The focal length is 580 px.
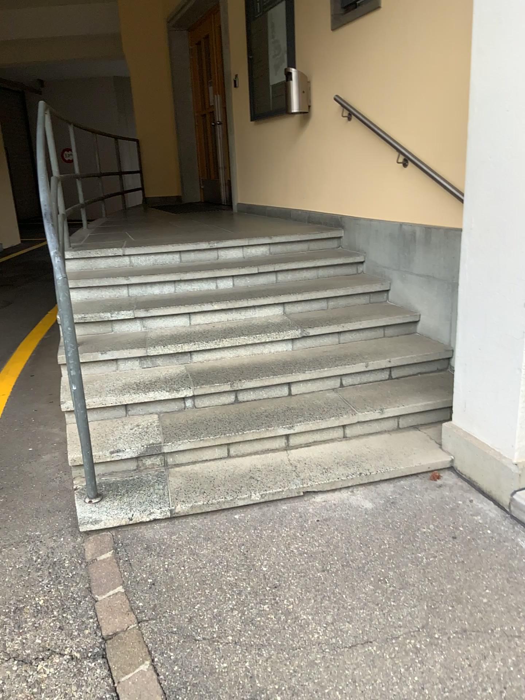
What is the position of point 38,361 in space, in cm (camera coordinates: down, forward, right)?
(15, 461, -177)

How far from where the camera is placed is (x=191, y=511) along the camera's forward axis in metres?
2.49

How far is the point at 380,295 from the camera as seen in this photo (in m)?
3.89

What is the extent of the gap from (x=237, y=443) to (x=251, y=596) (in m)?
0.91

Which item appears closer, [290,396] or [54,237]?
[54,237]

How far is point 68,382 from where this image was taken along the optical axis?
270cm

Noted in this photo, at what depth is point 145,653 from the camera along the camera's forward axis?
72.1 inches

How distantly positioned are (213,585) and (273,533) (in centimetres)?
36

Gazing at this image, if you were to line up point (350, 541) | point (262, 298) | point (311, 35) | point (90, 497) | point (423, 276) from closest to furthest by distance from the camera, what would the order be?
point (350, 541), point (90, 497), point (423, 276), point (262, 298), point (311, 35)

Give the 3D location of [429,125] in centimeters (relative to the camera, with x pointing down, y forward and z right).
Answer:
(-122, 328, 95)

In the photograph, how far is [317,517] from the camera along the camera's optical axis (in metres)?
2.46

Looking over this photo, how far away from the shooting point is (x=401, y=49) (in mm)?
3475

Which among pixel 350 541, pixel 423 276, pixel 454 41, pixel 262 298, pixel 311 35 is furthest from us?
pixel 311 35

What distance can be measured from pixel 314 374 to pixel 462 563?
52.9 inches

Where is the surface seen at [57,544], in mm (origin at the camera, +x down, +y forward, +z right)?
(830, 2389, -839)

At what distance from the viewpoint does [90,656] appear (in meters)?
1.85

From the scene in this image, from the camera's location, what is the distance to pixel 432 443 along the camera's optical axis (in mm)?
2875

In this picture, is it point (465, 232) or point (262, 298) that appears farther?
point (262, 298)

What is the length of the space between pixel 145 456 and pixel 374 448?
1.11 metres

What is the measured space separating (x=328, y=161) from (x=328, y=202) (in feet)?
1.01

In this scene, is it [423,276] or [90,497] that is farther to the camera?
[423,276]

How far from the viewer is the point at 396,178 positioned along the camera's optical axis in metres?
3.67

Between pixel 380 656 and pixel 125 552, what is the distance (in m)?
1.05
